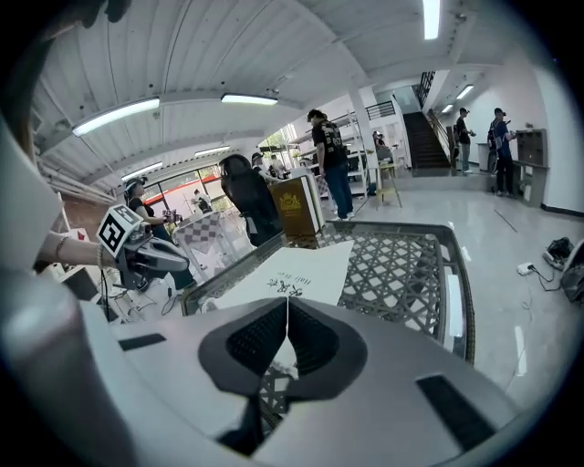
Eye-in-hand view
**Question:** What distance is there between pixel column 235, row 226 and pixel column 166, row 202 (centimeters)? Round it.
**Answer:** 294

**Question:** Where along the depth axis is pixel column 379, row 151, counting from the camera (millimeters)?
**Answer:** 2915

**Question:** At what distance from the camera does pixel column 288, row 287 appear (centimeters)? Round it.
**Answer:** 30

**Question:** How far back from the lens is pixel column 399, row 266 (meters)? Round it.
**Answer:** 0.26

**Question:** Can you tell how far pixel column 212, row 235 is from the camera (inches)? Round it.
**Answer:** 58

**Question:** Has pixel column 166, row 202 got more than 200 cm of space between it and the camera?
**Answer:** yes

